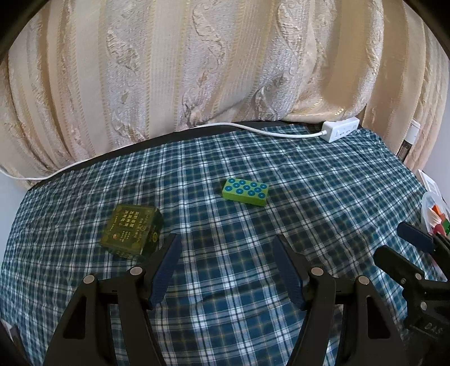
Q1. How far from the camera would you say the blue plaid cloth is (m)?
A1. 0.232 m

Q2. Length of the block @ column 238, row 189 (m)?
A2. 0.061 m

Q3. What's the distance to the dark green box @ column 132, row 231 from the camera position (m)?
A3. 0.175 m

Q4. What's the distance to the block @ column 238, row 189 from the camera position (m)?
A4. 0.235 m

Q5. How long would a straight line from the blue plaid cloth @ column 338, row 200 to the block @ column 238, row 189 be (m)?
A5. 0.160 m

